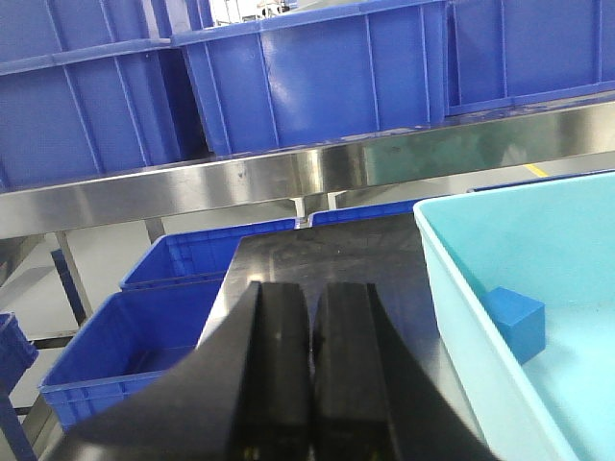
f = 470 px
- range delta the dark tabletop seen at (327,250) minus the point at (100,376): -40 cm
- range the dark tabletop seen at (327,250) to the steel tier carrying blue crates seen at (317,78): 22 cm
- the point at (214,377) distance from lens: 8 cm
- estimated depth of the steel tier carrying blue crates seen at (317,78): 60 cm
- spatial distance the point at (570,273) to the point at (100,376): 87 cm
